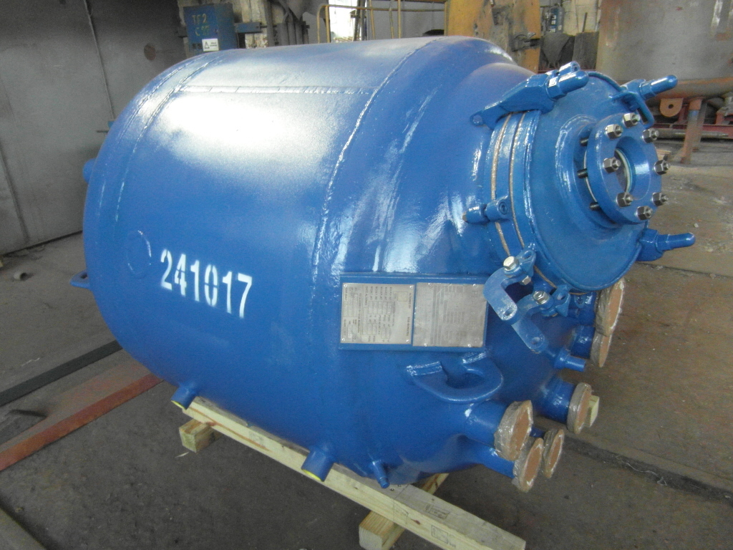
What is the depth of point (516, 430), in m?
1.344
